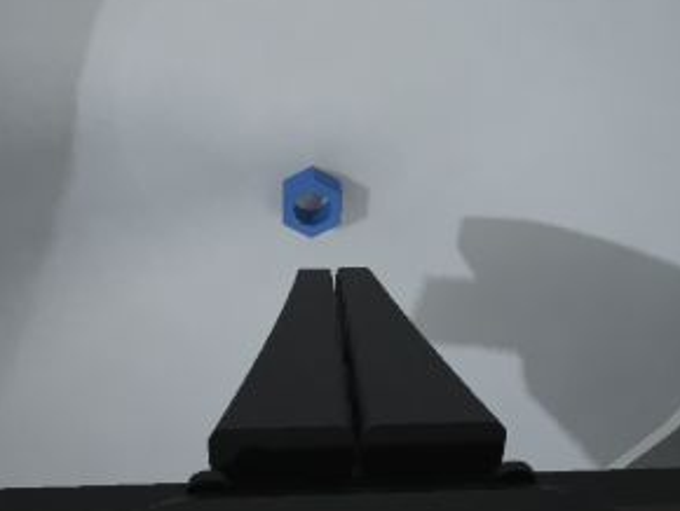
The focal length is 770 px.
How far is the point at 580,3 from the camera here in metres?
0.144

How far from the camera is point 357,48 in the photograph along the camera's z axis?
0.154 m

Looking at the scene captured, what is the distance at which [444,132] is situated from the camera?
0.167 metres

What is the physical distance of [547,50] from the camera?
154 millimetres

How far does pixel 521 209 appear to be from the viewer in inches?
6.89

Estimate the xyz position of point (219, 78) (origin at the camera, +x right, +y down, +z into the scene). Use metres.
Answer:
(-0.025, -0.037, 0.155)

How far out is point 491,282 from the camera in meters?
0.182

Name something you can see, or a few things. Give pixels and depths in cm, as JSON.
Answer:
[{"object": "nut", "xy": [315, 216], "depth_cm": 17.3}]

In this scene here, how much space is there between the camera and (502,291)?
0.595 ft

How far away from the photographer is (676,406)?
0.530 ft
